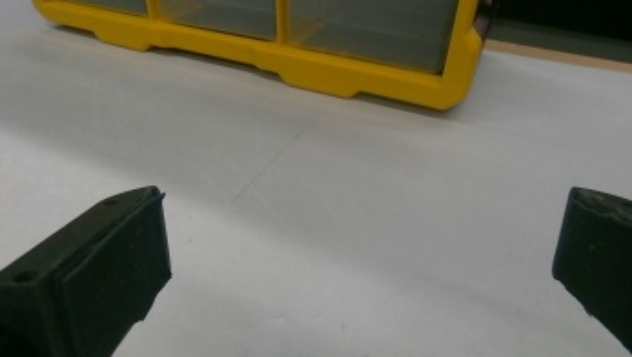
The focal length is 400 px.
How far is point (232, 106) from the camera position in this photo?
0.271 metres

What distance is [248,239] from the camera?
175 millimetres

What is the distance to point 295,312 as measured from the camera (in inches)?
5.77

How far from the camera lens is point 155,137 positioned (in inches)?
9.46

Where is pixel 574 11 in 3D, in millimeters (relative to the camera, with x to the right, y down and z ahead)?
(880, -567, 1330)

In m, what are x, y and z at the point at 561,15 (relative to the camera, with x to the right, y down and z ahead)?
(0.850, -0.563, 1.352)

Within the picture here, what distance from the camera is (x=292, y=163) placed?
221mm

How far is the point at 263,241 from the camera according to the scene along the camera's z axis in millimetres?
175

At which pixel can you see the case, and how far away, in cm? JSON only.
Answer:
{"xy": [288, 26], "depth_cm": 28.1}

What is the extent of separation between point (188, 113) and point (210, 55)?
0.322 ft

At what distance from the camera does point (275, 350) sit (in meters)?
0.135

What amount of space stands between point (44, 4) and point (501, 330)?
442 millimetres

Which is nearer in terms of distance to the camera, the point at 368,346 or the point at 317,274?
the point at 368,346

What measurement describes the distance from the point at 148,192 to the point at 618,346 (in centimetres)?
16.2

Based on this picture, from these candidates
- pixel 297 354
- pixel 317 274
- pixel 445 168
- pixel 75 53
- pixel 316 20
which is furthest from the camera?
pixel 75 53

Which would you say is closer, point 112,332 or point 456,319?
point 112,332

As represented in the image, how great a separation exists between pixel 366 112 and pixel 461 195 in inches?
3.73

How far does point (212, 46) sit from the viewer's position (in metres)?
0.313
